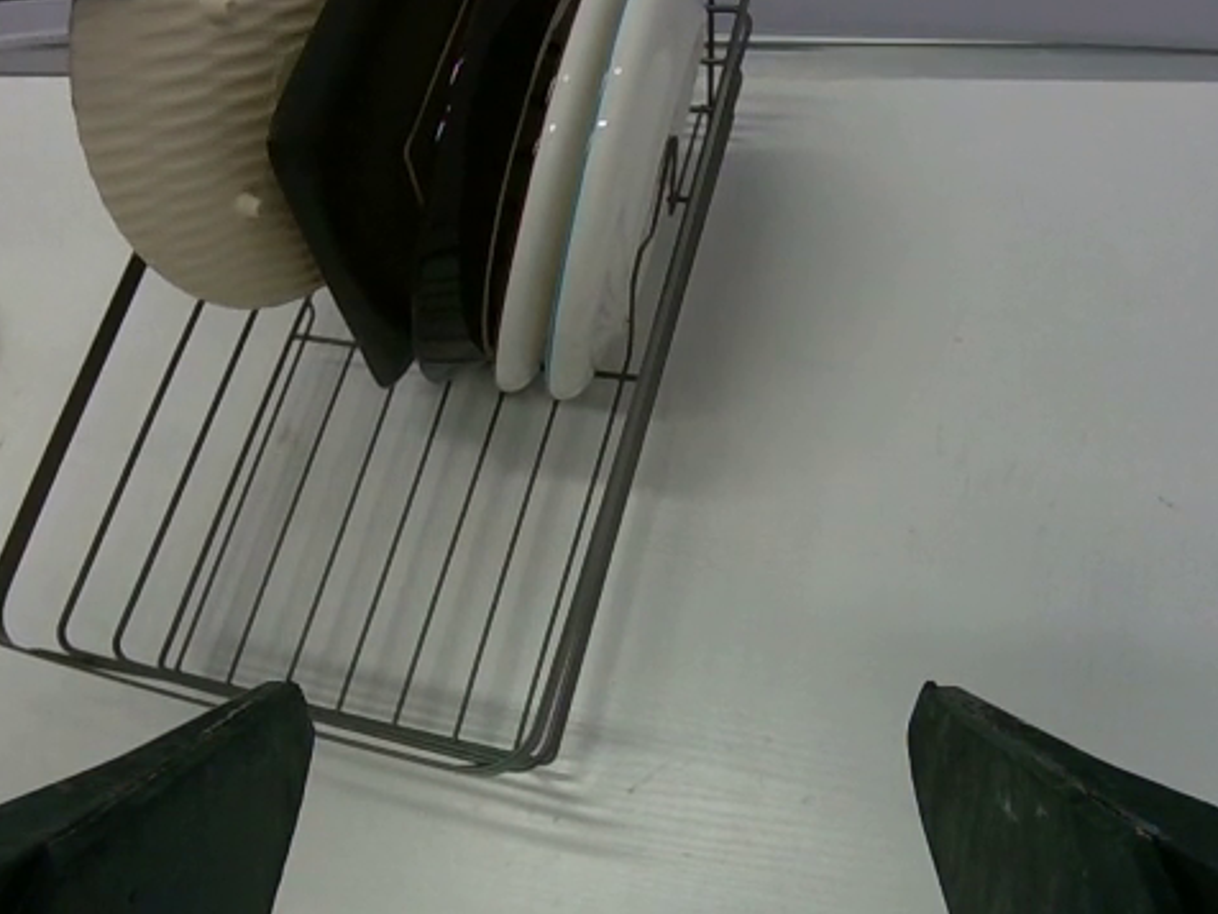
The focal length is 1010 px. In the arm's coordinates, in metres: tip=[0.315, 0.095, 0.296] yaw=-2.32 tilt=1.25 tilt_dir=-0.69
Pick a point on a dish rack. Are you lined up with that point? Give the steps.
Dish rack: pixel (392, 551)
Spot straight below the gripper: (755, 879)
Gap right in the picture ≈ -0.171 m
Gap up in the picture ≈ 0.160 m
Picture right, in the arm's axes = (cos(yaw), sin(yaw)) = (cos(-2.32), sin(-2.32)) = (-0.681, -0.732)
Picture up, in the arm's axes = (-sin(yaw), cos(yaw)) = (0.732, -0.681)
Move = gap right * picture right + gap up * picture up = -0.171 * (-0.681, -0.732) + 0.160 * (0.732, -0.681) = (0.234, 0.016) m
New position = tip + move = (0.315, 0.095) + (0.234, 0.016) = (0.549, 0.111) m
Distance to move = sqrt(0.234^2 + 0.016^2) = 0.235 m
Lined up (within 0.02 m)? 0.235 >= 0.02, so no
